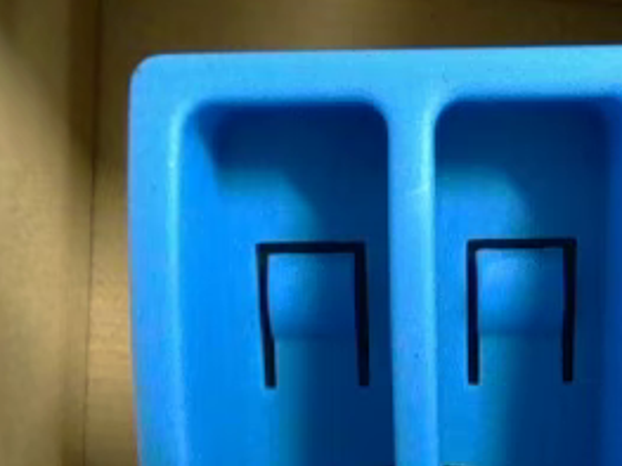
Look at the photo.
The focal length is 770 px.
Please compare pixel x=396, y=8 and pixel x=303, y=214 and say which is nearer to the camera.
pixel x=303, y=214
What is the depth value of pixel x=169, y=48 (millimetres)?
195
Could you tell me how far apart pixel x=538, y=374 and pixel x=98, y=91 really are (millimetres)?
149
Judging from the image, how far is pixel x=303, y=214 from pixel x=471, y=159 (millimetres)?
18
